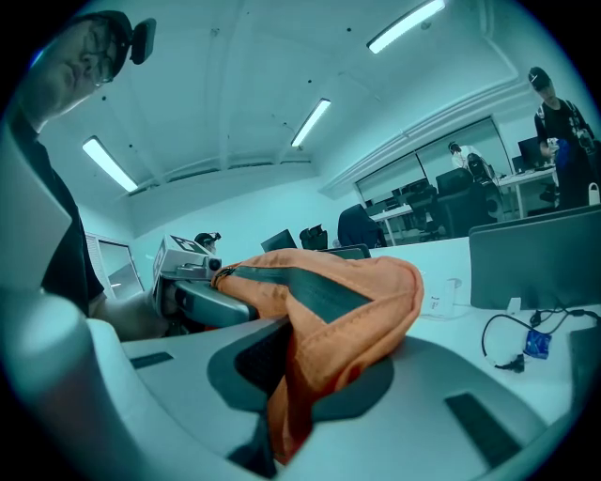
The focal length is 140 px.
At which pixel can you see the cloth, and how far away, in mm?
(324, 352), 73 mm

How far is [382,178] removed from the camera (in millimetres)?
2976

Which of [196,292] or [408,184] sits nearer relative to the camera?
[196,292]

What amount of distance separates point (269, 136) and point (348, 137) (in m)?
1.80

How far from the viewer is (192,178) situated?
8.440 ft

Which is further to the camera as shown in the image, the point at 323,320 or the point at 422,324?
the point at 422,324

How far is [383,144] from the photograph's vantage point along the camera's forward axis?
6.829 ft

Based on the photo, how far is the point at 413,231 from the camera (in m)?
2.81

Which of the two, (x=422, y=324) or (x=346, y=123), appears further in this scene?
(x=346, y=123)

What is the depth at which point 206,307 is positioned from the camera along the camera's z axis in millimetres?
116

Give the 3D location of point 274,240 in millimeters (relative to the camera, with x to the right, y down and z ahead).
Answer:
(-182, -18, 918)

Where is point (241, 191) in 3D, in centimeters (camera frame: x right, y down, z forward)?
(-136.7, -116.6, 295.4)

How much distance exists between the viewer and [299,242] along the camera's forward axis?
125.01 inches

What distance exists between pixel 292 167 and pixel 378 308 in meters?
4.17

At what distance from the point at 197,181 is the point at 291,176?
7.553 ft

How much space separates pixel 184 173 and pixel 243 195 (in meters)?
1.53

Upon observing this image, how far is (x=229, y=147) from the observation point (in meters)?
2.45

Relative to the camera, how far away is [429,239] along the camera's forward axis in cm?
209.7
